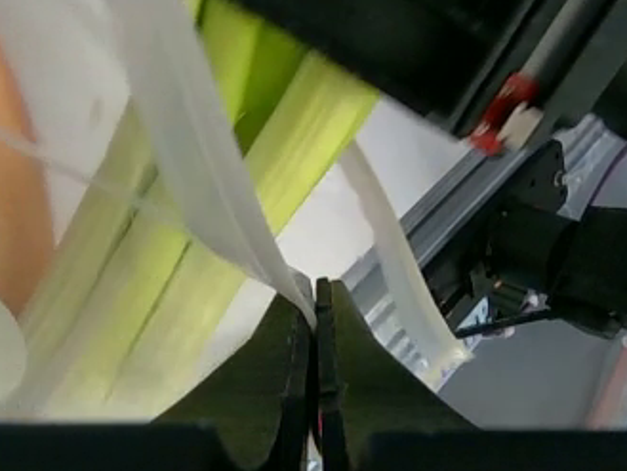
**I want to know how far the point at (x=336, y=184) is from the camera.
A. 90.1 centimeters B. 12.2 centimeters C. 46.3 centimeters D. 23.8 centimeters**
C. 46.3 centimeters

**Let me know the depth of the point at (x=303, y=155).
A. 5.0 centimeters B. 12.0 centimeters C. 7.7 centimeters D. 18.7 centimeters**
D. 18.7 centimeters

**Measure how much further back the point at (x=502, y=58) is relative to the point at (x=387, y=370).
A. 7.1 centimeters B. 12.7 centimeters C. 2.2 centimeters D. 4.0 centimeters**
A. 7.1 centimeters

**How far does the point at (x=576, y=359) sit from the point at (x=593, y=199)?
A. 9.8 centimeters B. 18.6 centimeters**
B. 18.6 centimeters

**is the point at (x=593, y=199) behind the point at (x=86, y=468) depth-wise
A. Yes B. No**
A. Yes

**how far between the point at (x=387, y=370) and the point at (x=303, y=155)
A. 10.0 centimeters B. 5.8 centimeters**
A. 10.0 centimeters

